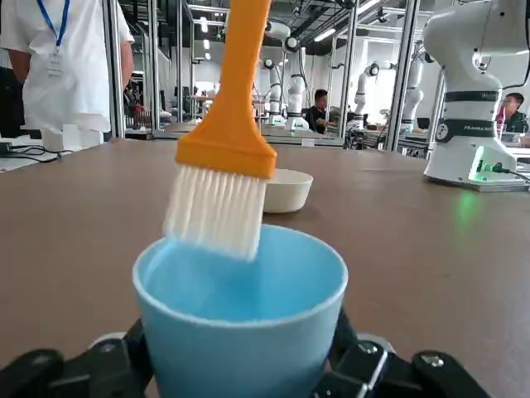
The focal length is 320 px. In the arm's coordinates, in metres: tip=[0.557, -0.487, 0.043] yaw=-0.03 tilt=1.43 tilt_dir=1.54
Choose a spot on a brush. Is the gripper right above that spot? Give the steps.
Brush: pixel (228, 124)
Where the gripper would land: (249, 307)
Offset right in the picture: about -0.010 m
Offset up in the picture: about -0.011 m (as if seen from straight overhead; perspective puts the point's pixel above the landing spot)
Picture right, in the arm's axes = (cos(yaw), sin(yaw)) = (cos(-0.03), sin(-0.03)) = (1.000, -0.030)
Picture up, in the arm's axes = (-sin(yaw), cos(yaw)) = (0.030, 1.000)
Move = offset right * picture right + offset up * picture up = -0.010 * (1.000, -0.030) + (-0.011) * (0.030, 1.000) = (-0.010, -0.011) m
New position = tip + move = (0.557, -0.487) + (-0.010, -0.011) = (0.547, -0.498) m
Distance to move = sqrt((-0.010)^2 + (-0.011)^2) = 0.015 m
Lined up (within 0.02 m)? 0.015 < 0.02, so yes
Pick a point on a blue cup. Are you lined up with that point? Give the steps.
Blue cup: pixel (239, 332)
Where the gripper would land: (249, 307)
Offset right in the picture: about 0.001 m
Offset up in the picture: about -0.062 m
Picture right, in the arm's axes = (cos(yaw), sin(yaw)) = (cos(-0.03), sin(-0.03)) = (1.000, -0.030)
Picture up, in the arm's axes = (-sin(yaw), cos(yaw)) = (0.030, 1.000)
Move = offset right * picture right + offset up * picture up = 0.001 * (1.000, -0.030) + (-0.062) * (0.030, 1.000) = (-0.001, -0.062) m
New position = tip + move = (0.557, -0.487) + (-0.001, -0.062) = (0.556, -0.549) m
Distance to move = sqrt((-0.001)^2 + (-0.062)^2) = 0.062 m
Lined up (within 0.02 m)? 0.062 >= 0.02, so no
